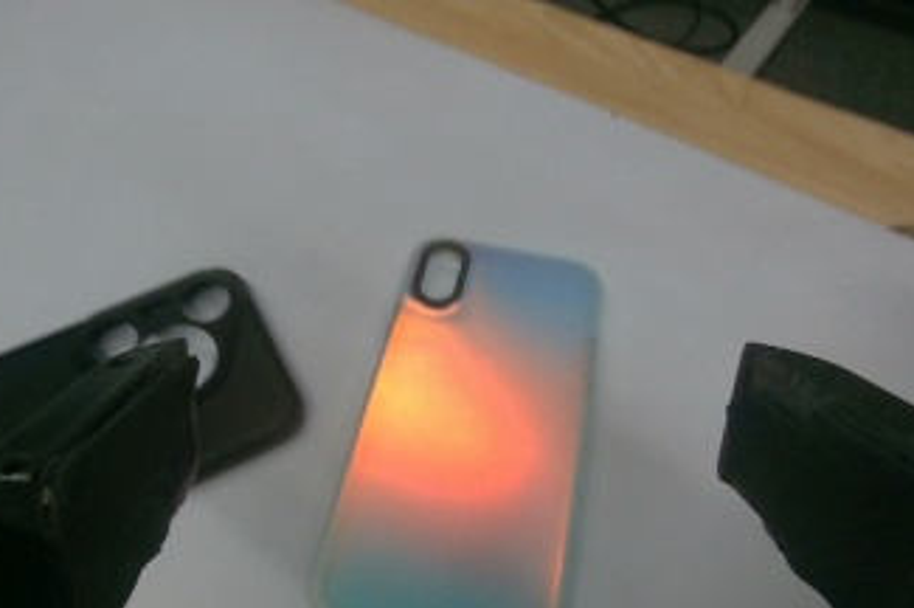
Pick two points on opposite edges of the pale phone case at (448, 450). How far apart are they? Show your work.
Physical size ~ 7.5 cm
Edge pixels: (357, 435), (579, 472)
Apparent size = sqrt((579 - 357)**2 + (472 - 435)**2) = 225 px
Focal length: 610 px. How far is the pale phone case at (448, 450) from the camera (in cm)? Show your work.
Depth = focal length * physical size / apparent size = 610 * 7.5 / 225 = 20.3 cm
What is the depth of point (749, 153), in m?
0.31
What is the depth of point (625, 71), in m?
0.34
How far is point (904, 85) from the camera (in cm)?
125.8
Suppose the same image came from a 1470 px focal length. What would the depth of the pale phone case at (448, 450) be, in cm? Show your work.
Depth = focal length * physical size / apparent size = 1470 * 7.5 / 225 = 49.0 cm
